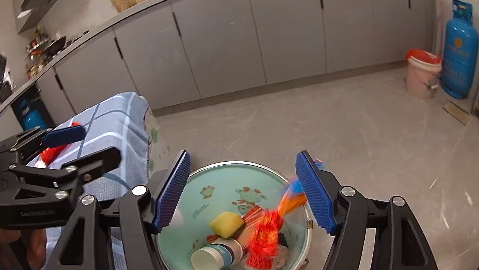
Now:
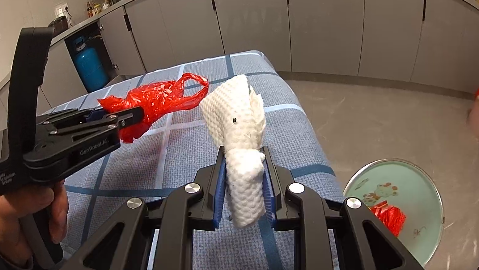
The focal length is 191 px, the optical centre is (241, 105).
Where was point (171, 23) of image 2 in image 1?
[92, 78]
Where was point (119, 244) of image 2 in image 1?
on the gripper
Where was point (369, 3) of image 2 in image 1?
[259, 11]
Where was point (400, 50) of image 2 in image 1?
[305, 45]
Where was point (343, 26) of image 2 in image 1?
[237, 41]
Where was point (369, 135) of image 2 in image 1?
[285, 139]
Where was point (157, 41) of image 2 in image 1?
[85, 96]
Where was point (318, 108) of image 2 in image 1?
[230, 127]
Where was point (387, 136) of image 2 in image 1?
[306, 134]
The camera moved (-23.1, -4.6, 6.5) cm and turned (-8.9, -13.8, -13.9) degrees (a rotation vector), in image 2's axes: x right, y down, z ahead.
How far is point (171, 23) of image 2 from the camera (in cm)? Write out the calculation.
Match in image 1: (92, 78)
Lens distortion: too large to triangulate
Estimated depth ≈ 117.7 cm
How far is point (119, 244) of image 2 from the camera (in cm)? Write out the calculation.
Match in image 1: it moves with the camera, so can't triangulate
Estimated depth ≈ 4.0 cm
